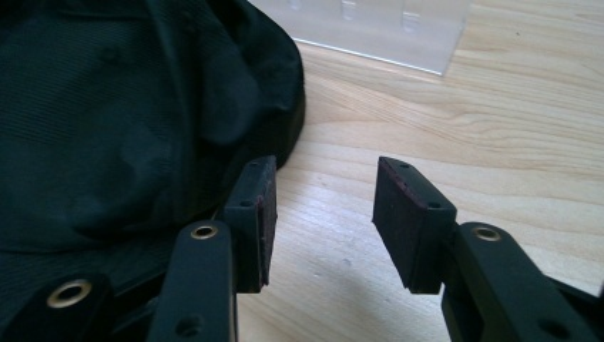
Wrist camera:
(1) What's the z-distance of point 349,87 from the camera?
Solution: Point 349,87 sits 207 millimeters from the camera.
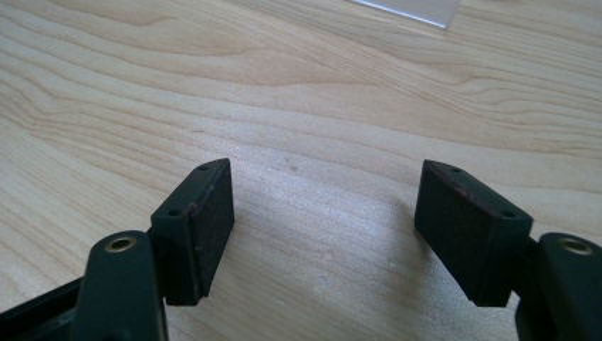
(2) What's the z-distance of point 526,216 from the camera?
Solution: Point 526,216 sits 65 millimeters from the camera.
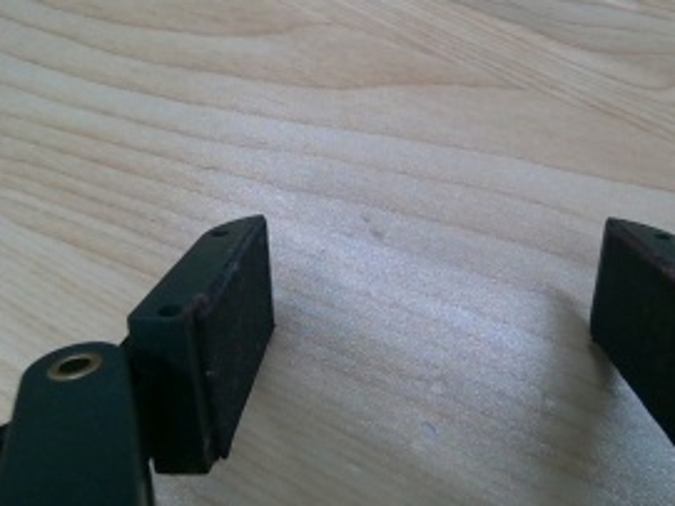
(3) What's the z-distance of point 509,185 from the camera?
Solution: Point 509,185 sits 127 millimeters from the camera.
